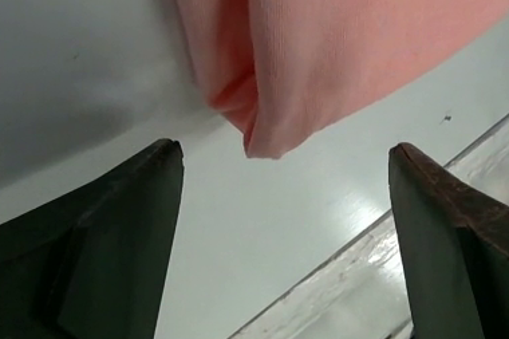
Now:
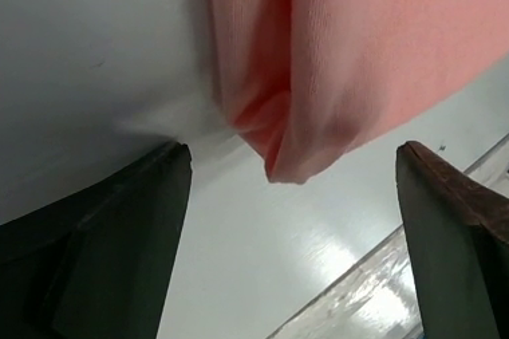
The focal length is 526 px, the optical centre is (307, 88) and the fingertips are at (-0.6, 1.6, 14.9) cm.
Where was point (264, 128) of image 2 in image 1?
[241, 107]
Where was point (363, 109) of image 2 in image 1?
[332, 88]
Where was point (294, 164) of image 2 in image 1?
[266, 141]
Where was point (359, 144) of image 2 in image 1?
[332, 120]
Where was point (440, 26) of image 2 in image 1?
[409, 4]
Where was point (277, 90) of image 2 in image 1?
[250, 73]
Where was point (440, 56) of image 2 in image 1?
[413, 33]
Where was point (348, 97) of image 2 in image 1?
[314, 78]
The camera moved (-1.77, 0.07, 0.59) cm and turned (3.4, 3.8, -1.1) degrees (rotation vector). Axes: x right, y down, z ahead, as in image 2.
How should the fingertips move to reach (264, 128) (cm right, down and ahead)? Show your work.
Same point in image 1: (241, 107)
Lens distortion: small
Corrected for the turn = (241, 107) rotated by (-3.4, -3.8, 1.1) degrees = (204, 137)
Disparity in x = 204 - 264 = -60 px
Pixels from centre = 204 - 307 = -103 px
Depth = (focal length * move right - pixels from centre * move ahead) / disparity = (526 * (-1.77) - (-103) * 0.59) / (-60) = (-931.02 - (-60.77)) / (-60) = -870.25 / (-60) = 14.5 cm
Right of the camera = (x - centre x) * depth / focal length = (264 - 307) * 14.5 / 526 = -1.2 cm
Down from the camera = (y - centre y) * depth / focal length = (128 - 88) * 14.5 / 526 = 1.1 cm
Offset = (right, down, depth) - fingertips = (-1.2, 1.1, 14.5) - (-0.6, 1.6, 14.9) = (-0.6, -0.5, -0.4) cm
Would the fingertips close on that exact spot? yes
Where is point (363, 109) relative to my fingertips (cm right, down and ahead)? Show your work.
Same point in image 1: (332, 88)
Lens distortion: small
Corrected for the turn = (332, 88) rotated by (-3.4, -3.8, 1.1) degrees = (297, 119)
Disparity in x = 297 - 363 = -66 px
Pixels from centre = 297 - 307 = -10 px
Depth = (focal length * move right - pixels from centre * move ahead) / disparity = (526 * (-1.77) - (-10) * 0.59) / (-66) = (-931.02 - (-5.9)) / (-66) = -925.12 / (-66) = 14.0 cm
Right of the camera = (x - centre x) * depth / focal length = (363 - 307) * 14.0 / 526 = 1.5 cm
Down from the camera = (y - centre y) * depth / focal length = (109 - 88) * 14.0 / 526 = 0.6 cm
Offset = (right, down, depth) - fingertips = (1.5, 0.6, 14.0) - (-0.6, 1.6, 14.9) = (2.1, -1.0, -0.9) cm
Would the fingertips close on that exact spot? maybe
